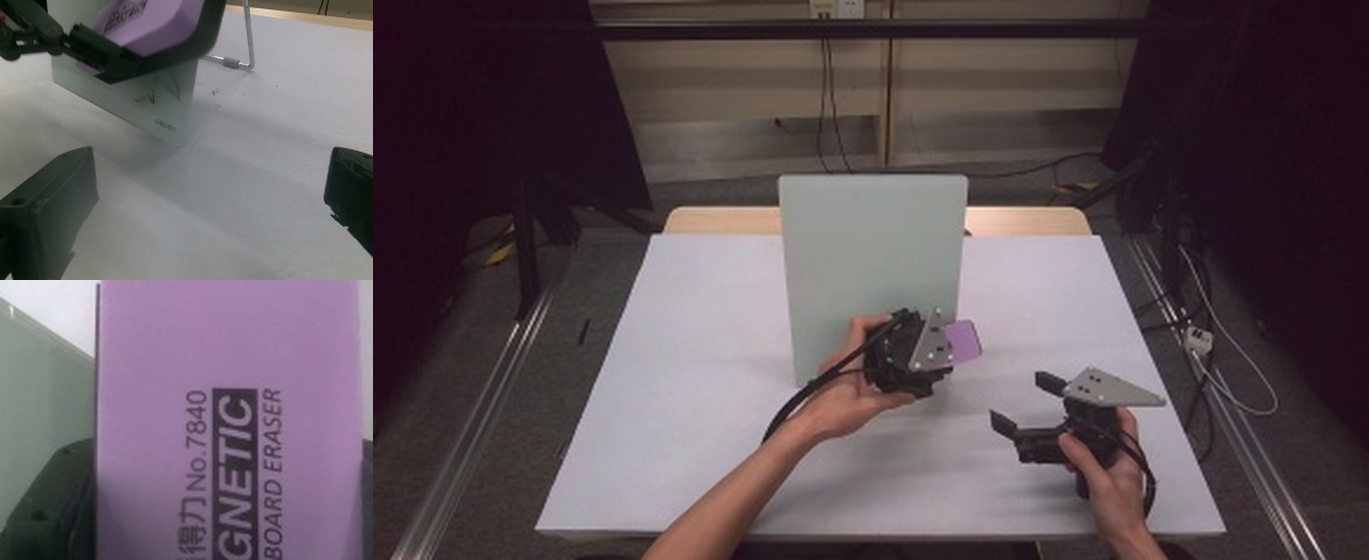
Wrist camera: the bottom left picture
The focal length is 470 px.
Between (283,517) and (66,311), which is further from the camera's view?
(66,311)

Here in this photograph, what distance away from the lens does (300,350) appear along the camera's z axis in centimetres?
8.4

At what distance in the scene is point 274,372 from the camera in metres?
0.083

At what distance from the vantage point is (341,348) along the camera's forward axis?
0.085 metres

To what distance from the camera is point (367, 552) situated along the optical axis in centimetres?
7.7

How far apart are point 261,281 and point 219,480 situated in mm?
37

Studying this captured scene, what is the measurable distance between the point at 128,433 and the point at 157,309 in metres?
0.023

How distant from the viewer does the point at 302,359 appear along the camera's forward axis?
84 millimetres

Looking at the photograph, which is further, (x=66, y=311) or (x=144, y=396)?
(x=66, y=311)

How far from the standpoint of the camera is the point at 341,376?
0.277 feet

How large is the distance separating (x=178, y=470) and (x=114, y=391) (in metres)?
0.017

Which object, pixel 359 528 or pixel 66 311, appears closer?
pixel 359 528

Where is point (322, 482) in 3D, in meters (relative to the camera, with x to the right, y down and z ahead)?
(0.023, 0.011, 0.080)

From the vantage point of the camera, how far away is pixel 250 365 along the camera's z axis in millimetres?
83

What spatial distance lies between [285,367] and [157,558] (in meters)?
0.039

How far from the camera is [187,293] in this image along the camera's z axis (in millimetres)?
85

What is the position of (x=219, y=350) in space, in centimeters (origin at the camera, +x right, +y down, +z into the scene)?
(0.6, -1.2, 8.3)

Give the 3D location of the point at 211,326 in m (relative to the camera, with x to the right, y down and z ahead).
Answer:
(0.004, -0.016, 0.084)

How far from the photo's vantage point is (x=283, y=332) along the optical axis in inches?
3.33
